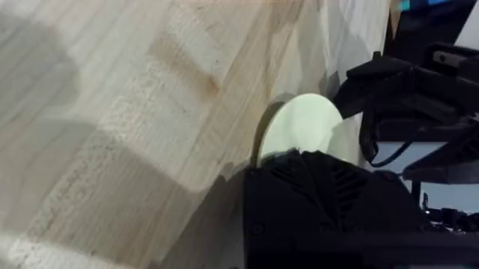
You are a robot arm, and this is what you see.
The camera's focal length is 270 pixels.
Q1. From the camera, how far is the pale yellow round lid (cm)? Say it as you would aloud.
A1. Nineteen centimetres

